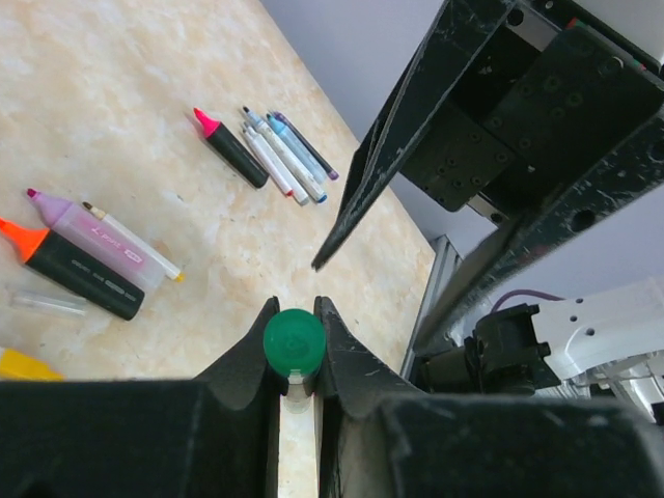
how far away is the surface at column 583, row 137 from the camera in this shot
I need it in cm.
Around 17.8 centimetres.
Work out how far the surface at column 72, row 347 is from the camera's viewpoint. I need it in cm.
Around 26.1 centimetres.
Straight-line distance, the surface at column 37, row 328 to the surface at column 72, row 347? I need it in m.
Around 0.022 metres.
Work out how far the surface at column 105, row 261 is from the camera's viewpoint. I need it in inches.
Around 11.4 inches.
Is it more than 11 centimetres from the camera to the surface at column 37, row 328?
Yes.
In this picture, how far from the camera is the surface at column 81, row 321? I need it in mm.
Around 272 millimetres.
